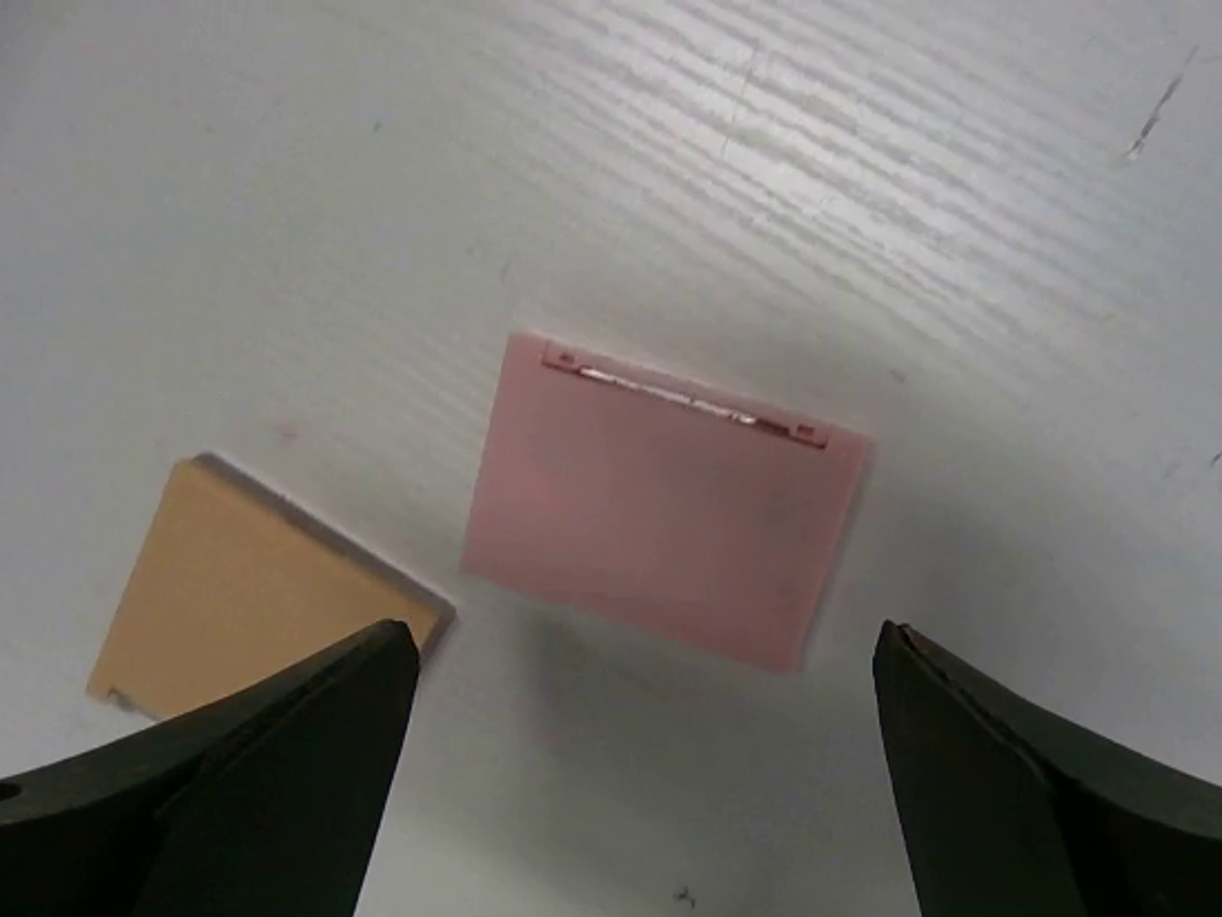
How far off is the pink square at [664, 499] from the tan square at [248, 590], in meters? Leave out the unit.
0.097
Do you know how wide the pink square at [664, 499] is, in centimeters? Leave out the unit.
5.2
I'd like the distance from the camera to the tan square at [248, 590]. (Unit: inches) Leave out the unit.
7.6
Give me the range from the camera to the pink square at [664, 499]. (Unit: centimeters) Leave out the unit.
17.6
